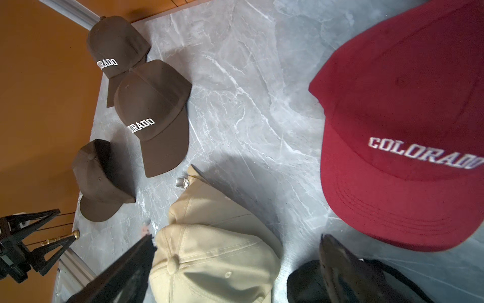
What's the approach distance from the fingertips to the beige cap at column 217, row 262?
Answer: 5.3 centimeters.
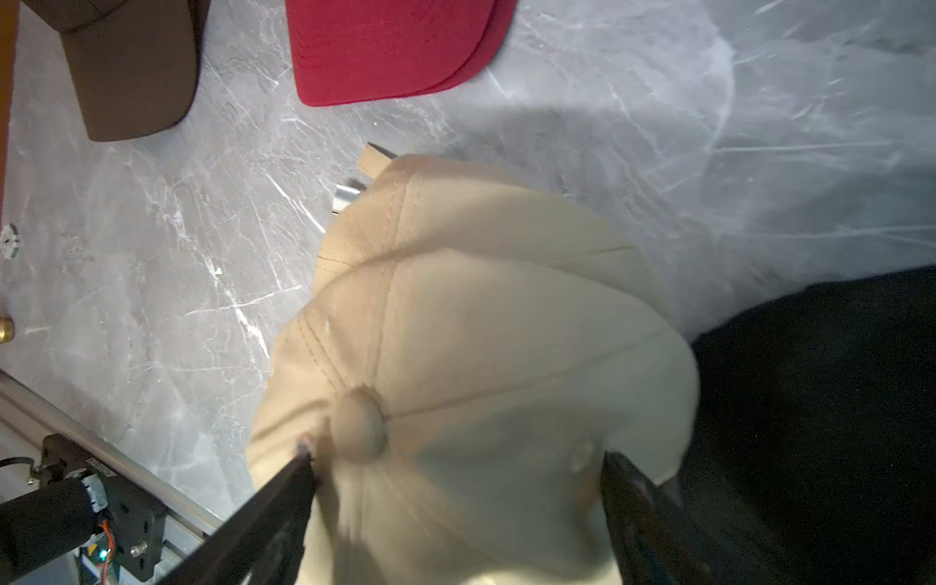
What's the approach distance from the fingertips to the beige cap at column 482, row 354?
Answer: 0.9 centimeters.
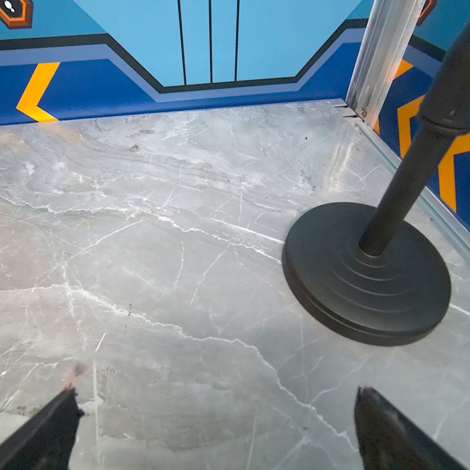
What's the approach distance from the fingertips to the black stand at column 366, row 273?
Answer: 10.2 centimeters.
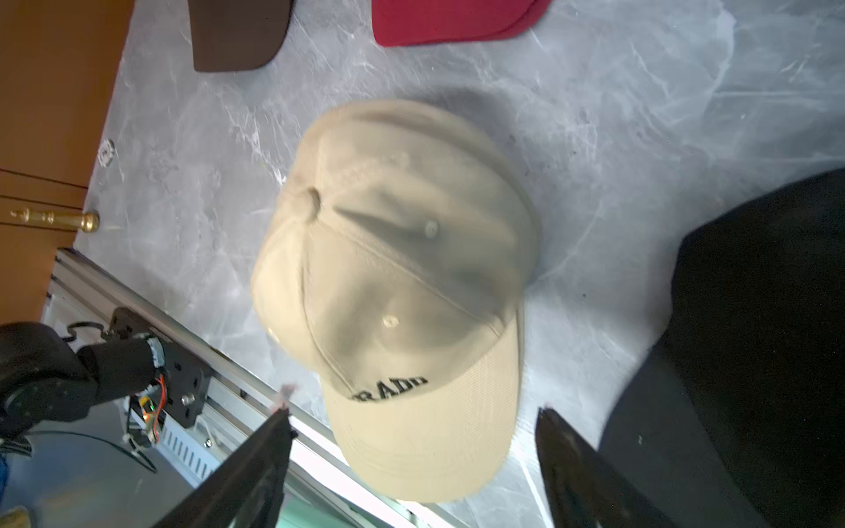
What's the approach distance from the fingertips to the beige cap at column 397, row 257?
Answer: 5.9 centimeters.
